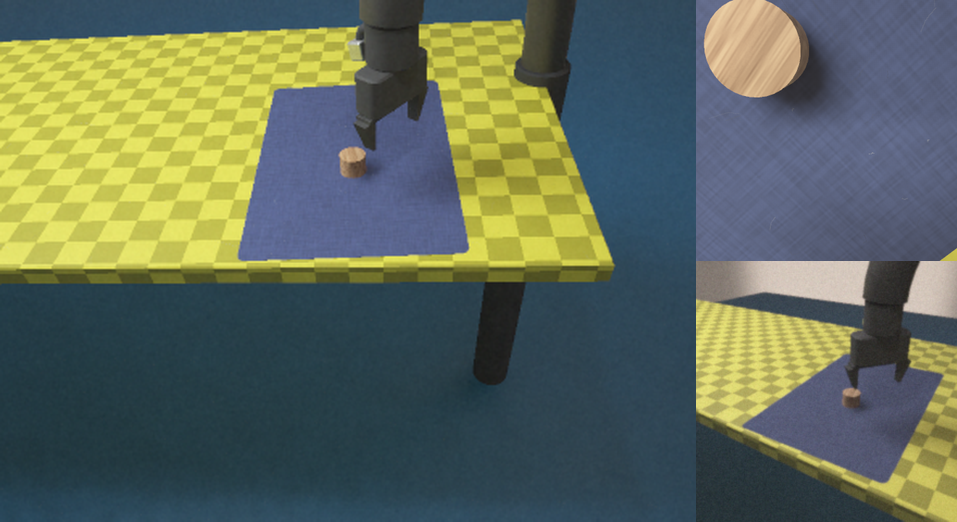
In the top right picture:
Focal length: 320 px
1. Is the gripper going to be short of the cylinder even after moving 2 cm in the direction it points?
yes
2. Please tell me how far I should go up or down in the tool frame to center on the cylinder. Report lengths in cm. Answer in a sentence.
In the wrist view, the vertical jog that puts the tool tip in line with the cylinder is 5 cm up.
3. Do we move right or left to line up with the cylinder? Answer in a sentence.
To grasp the cylinder, the jaws have to slide left.
